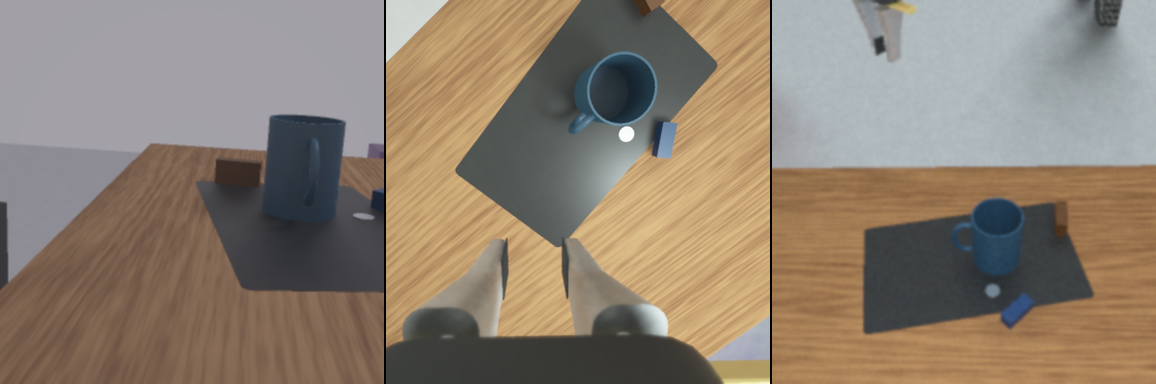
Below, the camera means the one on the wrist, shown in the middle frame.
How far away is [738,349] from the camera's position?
166.0 centimetres

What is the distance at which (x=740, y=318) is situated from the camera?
65.9 centimetres

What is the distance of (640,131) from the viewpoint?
53.3 cm

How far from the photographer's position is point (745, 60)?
53.1 cm

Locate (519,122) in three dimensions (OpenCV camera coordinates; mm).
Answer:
(-95, -110, 497)

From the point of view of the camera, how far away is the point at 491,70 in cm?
47.2

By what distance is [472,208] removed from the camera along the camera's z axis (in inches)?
20.48

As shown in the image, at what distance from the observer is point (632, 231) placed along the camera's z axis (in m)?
0.577

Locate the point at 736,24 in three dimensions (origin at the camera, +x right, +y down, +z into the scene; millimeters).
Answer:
(235, -254, 515)

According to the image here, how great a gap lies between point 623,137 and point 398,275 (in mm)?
457

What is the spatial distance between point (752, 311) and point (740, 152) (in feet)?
1.037

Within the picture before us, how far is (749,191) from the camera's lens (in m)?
0.591

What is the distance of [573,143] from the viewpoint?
52.0cm

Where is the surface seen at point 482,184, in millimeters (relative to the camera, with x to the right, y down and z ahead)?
(-160, -13, 512)

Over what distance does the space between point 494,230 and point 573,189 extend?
15.3 cm
